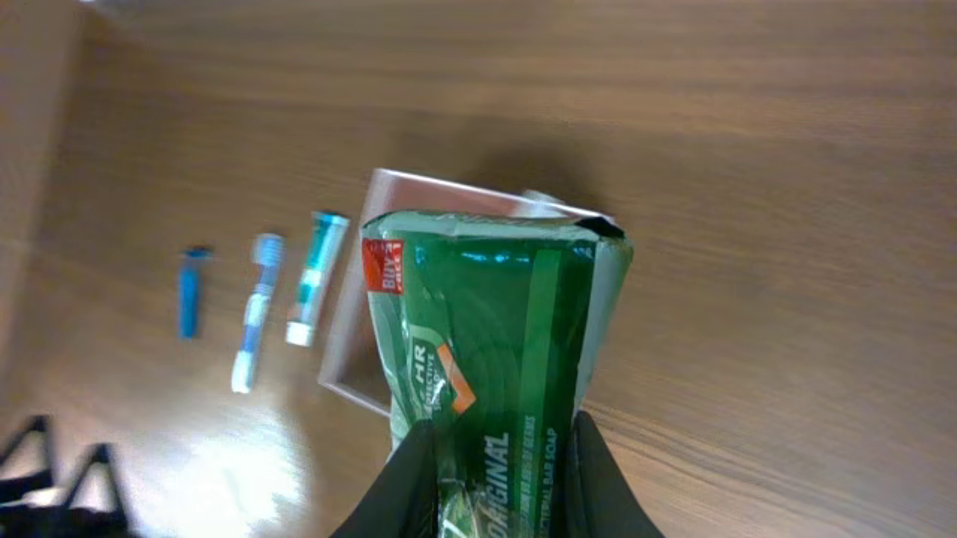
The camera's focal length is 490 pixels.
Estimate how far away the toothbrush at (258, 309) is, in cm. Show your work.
Actual size ≈ 19.1 cm
Edge pixels: (244, 392), (271, 233)
Size in the image = √((271 - 244)² + (392 - 233)²) = 161 px
Distance from the camera = focal length × actual size / size in the image = 490 × 19.1 / 161 = 58.1 cm
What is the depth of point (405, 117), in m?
0.52
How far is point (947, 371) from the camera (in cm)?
32.1
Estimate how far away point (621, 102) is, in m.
0.43
